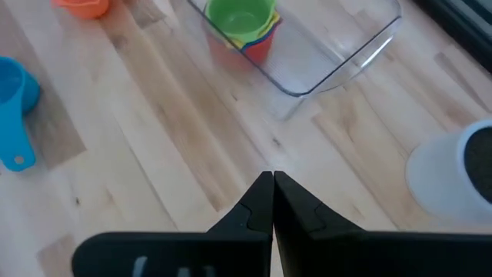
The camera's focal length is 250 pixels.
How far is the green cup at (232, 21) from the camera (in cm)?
27.7
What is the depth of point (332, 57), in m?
0.340
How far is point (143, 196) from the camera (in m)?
0.279
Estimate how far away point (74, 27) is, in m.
0.340
